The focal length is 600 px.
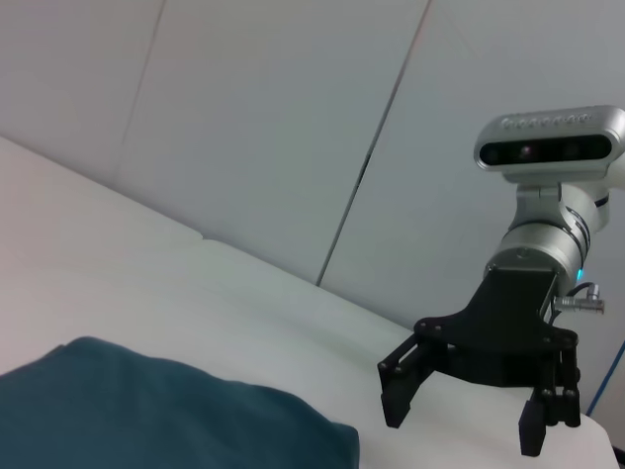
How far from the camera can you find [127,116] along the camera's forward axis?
94.8 cm

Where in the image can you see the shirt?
[174,417]

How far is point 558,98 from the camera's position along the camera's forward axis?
2.470 feet

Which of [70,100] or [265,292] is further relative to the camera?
[70,100]

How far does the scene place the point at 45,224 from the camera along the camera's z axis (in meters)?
0.702

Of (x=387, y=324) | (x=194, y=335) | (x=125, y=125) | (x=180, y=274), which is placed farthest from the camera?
(x=125, y=125)

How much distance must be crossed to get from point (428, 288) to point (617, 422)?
0.936ft

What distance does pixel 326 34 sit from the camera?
0.835 m

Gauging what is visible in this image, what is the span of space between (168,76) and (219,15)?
4.72 inches

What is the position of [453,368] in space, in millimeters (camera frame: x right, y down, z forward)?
(87, 83, 374)

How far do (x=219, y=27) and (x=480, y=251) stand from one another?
0.491 m

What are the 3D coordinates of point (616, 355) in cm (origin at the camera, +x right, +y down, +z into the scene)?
(38.0, 15.2, 76.6)

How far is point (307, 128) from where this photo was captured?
0.856m

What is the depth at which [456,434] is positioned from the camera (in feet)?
1.868

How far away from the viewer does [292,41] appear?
85.2cm

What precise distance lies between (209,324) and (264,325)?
7.3 centimetres

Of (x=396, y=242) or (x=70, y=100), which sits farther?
(x=70, y=100)

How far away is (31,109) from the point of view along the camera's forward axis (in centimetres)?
100.2
